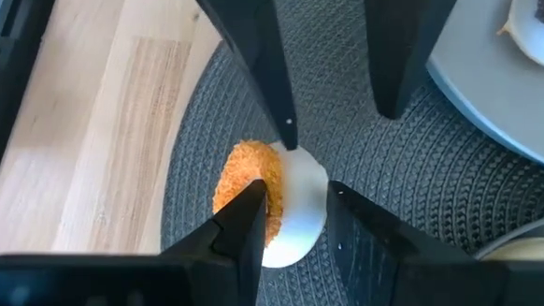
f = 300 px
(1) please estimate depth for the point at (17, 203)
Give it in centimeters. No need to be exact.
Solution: about 16 centimeters
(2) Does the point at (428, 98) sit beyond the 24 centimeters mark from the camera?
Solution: no
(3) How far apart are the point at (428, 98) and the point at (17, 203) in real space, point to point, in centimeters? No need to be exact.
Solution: about 22 centimeters
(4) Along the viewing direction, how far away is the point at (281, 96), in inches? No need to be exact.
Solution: about 4 inches
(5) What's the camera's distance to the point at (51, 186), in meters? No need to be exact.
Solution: about 0.16 meters
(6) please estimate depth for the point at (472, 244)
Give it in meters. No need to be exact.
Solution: about 0.13 meters
